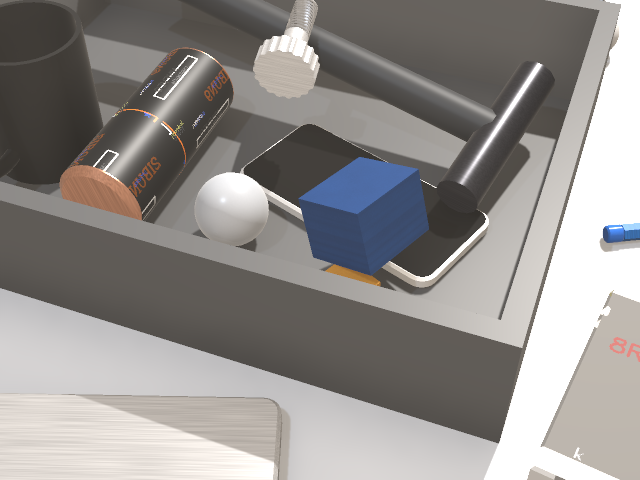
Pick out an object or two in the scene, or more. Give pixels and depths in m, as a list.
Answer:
- hammer (415, 96): 0.570 m
- can (151, 136): 0.540 m

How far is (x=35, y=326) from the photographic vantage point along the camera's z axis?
0.506m

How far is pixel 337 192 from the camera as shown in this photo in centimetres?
48.6

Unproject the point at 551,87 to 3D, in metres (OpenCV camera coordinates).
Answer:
(0.146, -0.096, 0.585)

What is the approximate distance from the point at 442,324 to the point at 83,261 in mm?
191

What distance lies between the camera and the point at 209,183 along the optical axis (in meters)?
0.525

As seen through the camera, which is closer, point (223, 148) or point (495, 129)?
point (495, 129)

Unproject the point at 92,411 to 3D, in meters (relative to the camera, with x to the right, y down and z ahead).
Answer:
(-0.111, 0.084, 0.453)

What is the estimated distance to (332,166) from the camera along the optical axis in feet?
1.912

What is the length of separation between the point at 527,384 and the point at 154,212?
0.244 m

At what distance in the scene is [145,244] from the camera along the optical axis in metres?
0.448

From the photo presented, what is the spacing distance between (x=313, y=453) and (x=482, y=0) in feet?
1.089

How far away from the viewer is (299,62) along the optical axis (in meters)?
0.544

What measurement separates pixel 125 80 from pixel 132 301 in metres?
0.234

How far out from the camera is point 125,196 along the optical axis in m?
0.517

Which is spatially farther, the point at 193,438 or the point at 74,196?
the point at 74,196

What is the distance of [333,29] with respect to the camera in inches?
26.64

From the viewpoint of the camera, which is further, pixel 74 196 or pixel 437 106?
pixel 437 106
